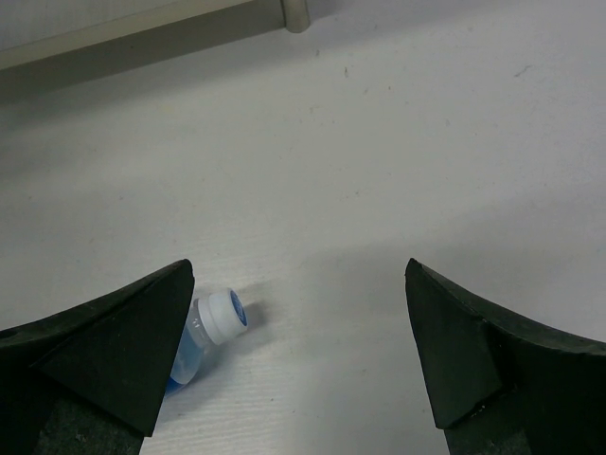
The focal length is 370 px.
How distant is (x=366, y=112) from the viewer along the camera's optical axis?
0.315 meters

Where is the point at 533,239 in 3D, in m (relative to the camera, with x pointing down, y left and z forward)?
(0.010, -0.156, 0.258)

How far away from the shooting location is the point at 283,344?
253 millimetres

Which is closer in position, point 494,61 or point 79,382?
point 79,382

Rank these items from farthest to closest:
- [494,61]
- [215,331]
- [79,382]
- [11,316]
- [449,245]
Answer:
[494,61] → [11,316] → [449,245] → [215,331] → [79,382]

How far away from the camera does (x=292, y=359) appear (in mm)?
249

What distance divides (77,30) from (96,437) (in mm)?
335

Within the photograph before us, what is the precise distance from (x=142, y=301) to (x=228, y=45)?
0.327 meters

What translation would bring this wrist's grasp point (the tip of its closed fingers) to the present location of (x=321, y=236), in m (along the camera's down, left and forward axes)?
(-0.010, -0.013, 0.129)

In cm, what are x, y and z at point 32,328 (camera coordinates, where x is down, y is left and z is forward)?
(2.3, 6.2, 8.1)

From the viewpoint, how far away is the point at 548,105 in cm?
29.6

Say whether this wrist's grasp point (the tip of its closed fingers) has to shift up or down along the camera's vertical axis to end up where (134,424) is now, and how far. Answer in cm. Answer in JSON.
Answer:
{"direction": "down", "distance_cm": 3.7}

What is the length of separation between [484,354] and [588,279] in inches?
8.67

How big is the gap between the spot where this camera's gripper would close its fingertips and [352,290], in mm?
120

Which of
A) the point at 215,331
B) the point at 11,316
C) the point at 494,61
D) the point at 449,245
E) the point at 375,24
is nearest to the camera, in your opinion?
the point at 215,331

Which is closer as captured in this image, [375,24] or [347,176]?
[347,176]

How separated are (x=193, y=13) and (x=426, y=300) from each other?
1.016 feet

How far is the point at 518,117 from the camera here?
0.968 feet

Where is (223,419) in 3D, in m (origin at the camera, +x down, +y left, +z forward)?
(0.126, 0.057, 0.240)

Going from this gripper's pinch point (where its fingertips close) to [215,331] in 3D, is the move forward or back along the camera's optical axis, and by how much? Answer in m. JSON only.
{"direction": "forward", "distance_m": 0.070}

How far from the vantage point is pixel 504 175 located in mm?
278

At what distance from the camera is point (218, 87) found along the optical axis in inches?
13.58

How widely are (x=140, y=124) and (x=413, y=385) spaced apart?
313mm

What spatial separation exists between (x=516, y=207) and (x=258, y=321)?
203 millimetres

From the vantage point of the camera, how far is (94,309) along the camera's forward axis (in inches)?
3.68

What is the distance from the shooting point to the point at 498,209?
0.269 m

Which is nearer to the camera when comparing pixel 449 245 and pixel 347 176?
pixel 449 245
